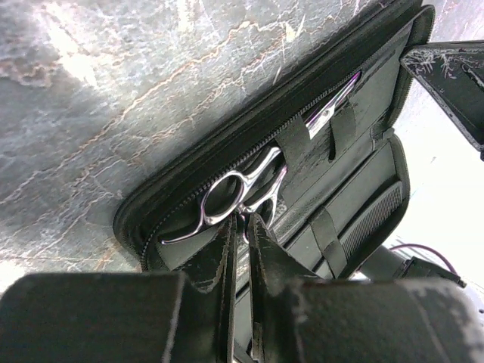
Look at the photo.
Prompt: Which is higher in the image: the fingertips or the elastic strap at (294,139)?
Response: The elastic strap at (294,139) is higher in the image.

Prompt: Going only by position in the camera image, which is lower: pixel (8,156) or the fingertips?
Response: The fingertips are lower in the camera image.

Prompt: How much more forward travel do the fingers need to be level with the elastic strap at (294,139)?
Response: I'd say 0.023 m.

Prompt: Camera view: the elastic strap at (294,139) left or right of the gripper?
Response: The elastic strap at (294,139)? right.

